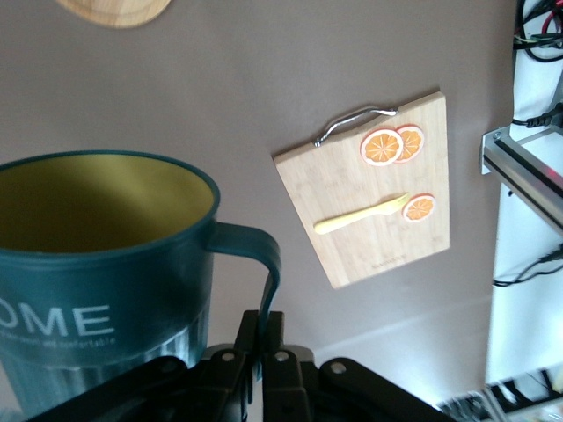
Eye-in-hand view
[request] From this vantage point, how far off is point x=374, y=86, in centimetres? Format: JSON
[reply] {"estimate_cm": 42.8}
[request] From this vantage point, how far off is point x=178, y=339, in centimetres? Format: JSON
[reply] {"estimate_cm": 12.3}
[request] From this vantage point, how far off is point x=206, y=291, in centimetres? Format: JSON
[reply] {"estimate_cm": 13.2}
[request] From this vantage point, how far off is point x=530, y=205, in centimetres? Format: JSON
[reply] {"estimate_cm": 44.5}
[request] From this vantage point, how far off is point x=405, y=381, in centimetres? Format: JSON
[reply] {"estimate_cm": 113.4}
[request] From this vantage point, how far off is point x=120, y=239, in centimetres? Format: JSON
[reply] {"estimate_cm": 16.7}
